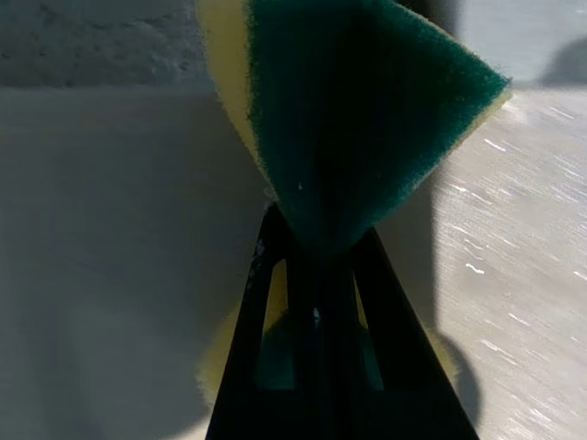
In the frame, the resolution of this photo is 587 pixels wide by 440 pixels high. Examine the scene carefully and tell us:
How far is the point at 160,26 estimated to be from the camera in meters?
0.532

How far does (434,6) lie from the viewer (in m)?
0.385

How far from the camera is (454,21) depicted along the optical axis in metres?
0.391

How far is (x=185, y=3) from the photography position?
538 millimetres

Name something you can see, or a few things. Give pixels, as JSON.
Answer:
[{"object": "sponge", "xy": [350, 108]}]

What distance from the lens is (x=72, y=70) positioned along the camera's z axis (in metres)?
0.503
